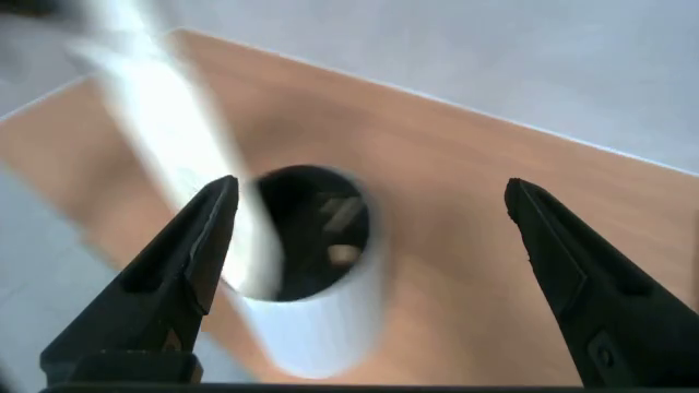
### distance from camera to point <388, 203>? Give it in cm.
61.5 cm

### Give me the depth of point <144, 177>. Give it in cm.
72.0 cm

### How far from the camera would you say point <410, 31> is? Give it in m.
0.699 m

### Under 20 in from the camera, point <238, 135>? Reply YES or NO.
NO

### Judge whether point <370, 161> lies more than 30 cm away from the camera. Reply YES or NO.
YES

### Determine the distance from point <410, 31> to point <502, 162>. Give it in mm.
312 mm

